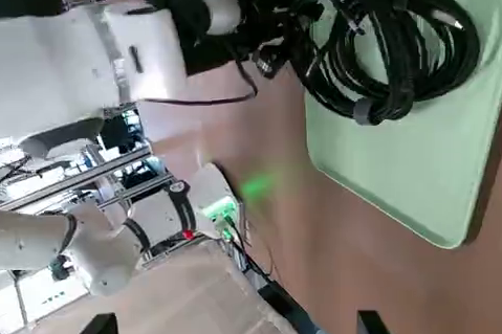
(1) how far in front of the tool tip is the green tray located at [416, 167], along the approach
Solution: 0.329 metres
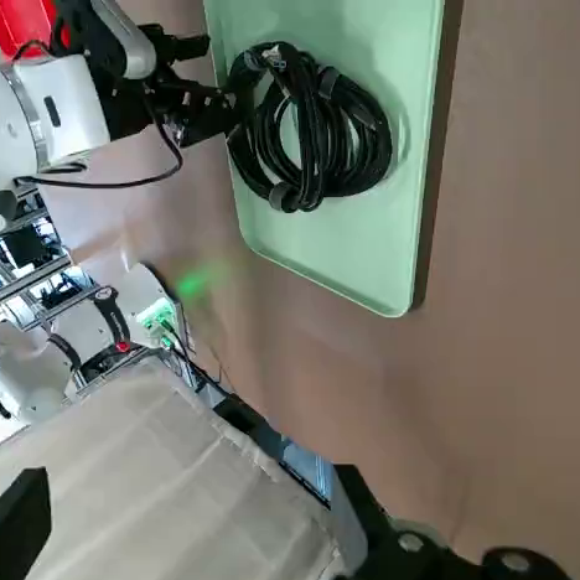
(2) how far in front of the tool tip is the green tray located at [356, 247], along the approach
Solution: 0.387 metres
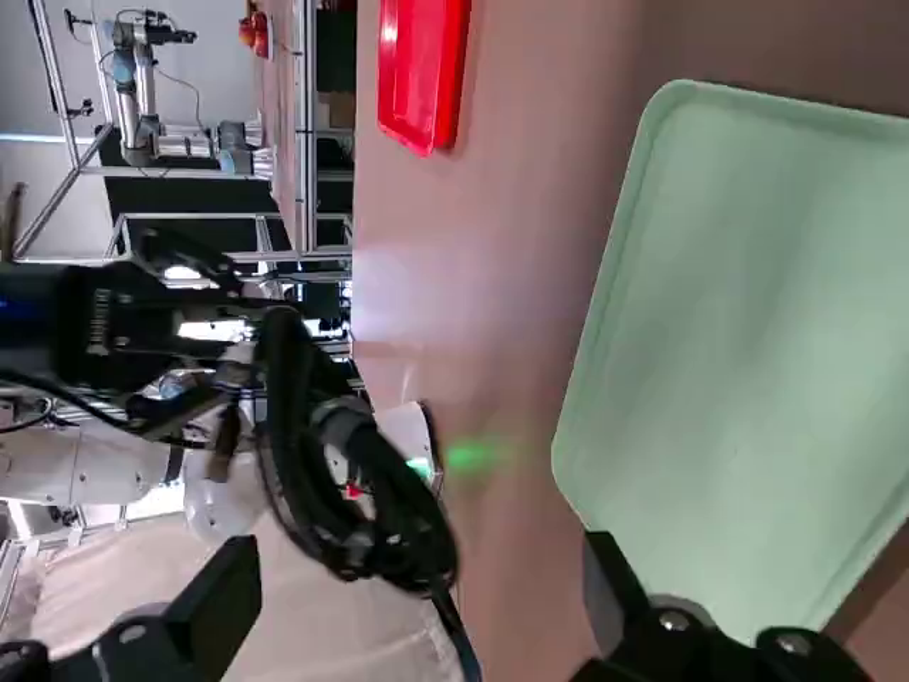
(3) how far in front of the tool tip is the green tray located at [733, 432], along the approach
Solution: 0.209 metres
